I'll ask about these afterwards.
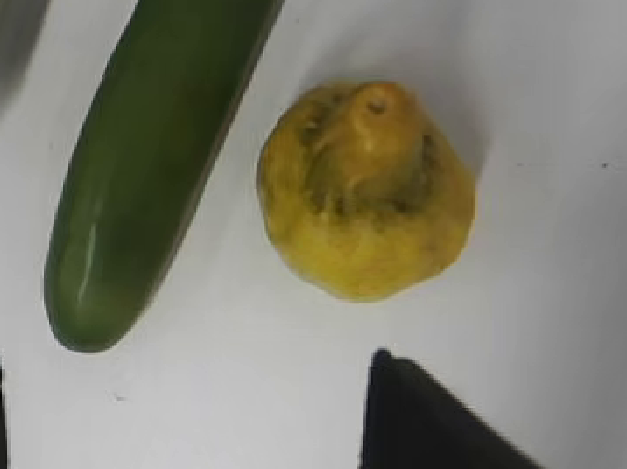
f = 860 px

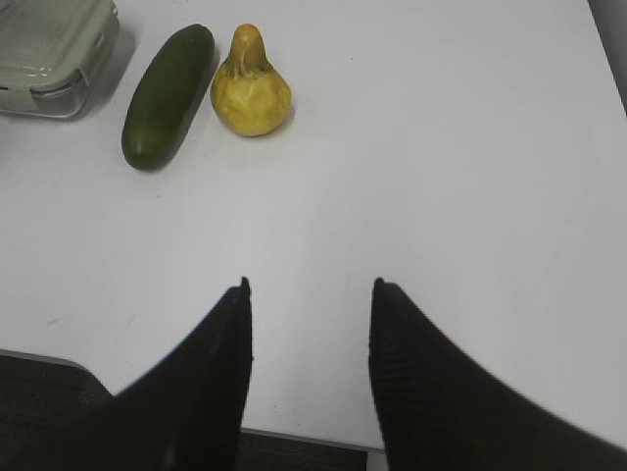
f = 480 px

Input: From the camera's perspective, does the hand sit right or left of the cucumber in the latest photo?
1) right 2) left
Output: 1
